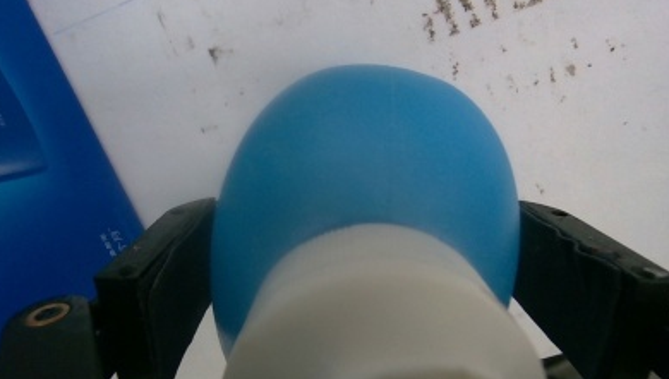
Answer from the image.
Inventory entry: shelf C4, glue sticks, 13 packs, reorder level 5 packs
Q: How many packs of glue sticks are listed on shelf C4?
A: There are 13 packs of glue sticks listed on shelf C4.
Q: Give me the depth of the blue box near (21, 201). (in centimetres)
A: 15.5 cm.
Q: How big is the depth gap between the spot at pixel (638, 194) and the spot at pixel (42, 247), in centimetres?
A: 6.8 cm.
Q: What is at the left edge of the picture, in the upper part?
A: A flat, dark blue item with small pale print
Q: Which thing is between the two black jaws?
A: The rounded blue and white object
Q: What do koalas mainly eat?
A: Eucalyptus leaves
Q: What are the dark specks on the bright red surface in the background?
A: The surface is white, not red; the specks look like dirt or stains
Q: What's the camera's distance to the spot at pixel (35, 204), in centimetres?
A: 16.1 cm.
